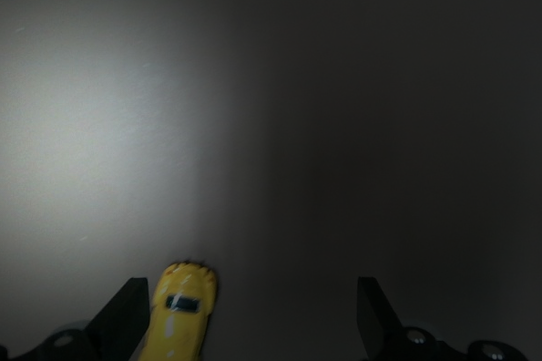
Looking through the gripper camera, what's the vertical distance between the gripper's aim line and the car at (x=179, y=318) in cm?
7.0 cm down

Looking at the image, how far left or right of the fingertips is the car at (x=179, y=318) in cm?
6.1 cm to the left

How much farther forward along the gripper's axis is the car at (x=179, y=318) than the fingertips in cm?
8.9 cm

